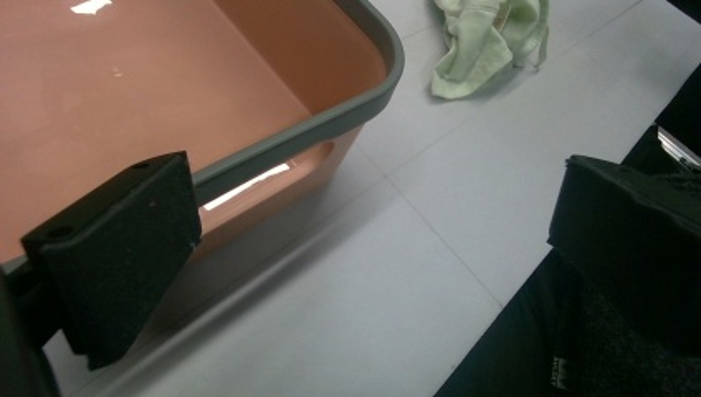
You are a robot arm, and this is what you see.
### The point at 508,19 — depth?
11.0 in

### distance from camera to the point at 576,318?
8.9 in

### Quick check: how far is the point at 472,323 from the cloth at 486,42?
8.3 in

